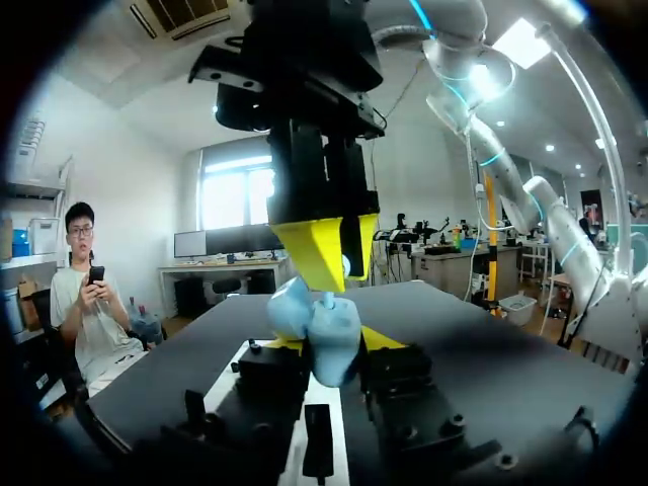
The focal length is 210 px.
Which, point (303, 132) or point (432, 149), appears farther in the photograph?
point (432, 149)

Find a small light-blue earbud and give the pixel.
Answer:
(327, 299)

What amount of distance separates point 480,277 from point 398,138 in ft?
7.220

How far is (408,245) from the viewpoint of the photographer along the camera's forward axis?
1.851m

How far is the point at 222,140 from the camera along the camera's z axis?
2520 millimetres

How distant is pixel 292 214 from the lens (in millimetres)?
77

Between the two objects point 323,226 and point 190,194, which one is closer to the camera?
point 323,226

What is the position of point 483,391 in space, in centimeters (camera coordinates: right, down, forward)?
(16.5, 15.9, 15.0)

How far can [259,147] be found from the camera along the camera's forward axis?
2.675 m

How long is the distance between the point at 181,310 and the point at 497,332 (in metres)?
3.143

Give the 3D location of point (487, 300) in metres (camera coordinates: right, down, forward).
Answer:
(0.763, 0.261, 0.831)

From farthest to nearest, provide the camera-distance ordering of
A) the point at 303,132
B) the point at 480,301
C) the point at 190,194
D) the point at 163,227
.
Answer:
the point at 190,194
the point at 163,227
the point at 480,301
the point at 303,132

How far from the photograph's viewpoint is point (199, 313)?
2320mm

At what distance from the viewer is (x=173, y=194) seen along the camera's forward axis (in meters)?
2.322

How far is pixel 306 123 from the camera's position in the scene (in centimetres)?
8.0

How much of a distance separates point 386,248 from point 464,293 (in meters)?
1.073

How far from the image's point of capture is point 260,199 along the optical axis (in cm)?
280.0

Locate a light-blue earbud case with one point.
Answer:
(327, 333)

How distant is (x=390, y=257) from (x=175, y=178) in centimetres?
310.3
